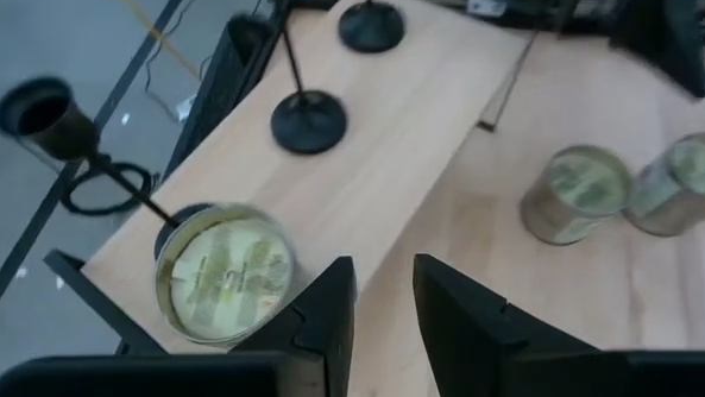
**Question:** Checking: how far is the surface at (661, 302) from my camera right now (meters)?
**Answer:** Approx. 0.400 meters.

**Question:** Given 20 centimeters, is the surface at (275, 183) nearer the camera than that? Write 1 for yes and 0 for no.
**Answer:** 0

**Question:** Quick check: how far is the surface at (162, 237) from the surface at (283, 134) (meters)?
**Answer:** Approx. 0.129 meters.

